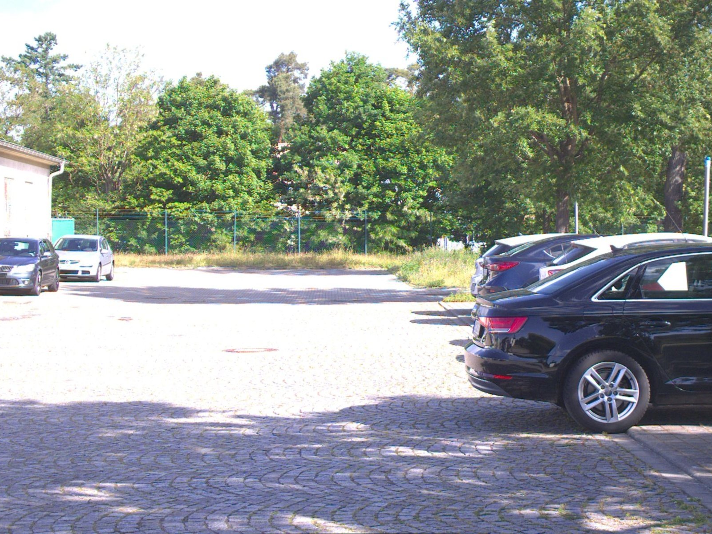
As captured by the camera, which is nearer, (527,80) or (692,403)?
(692,403)

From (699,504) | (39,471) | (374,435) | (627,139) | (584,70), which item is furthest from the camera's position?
(627,139)

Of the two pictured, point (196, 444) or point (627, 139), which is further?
point (627, 139)

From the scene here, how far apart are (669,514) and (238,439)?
15.8 ft

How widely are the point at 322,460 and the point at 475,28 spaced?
21076mm

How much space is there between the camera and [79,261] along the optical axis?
47541mm

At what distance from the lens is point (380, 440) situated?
12251 mm

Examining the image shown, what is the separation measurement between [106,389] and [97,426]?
3236 mm

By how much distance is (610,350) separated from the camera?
38.3 feet

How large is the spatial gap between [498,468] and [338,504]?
5.99ft

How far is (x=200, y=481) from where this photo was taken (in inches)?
403

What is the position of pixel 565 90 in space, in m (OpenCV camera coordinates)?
(4.26, -3.57, 30.96)

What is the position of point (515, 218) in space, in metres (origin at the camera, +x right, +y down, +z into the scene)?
(7.01, -2.11, 66.89)

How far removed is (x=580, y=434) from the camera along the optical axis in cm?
1227

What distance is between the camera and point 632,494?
9.38m

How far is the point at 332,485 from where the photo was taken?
9.96 meters

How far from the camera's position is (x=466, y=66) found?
31234 millimetres

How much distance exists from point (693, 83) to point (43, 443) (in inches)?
846

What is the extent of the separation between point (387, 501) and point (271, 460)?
85.2 inches

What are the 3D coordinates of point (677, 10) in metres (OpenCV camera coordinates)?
(7.18, -5.69, 34.01)

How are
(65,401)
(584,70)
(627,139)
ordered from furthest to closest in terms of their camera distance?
(627,139)
(584,70)
(65,401)

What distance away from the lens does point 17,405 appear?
15.7 meters

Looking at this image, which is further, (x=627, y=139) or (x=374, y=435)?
(x=627, y=139)
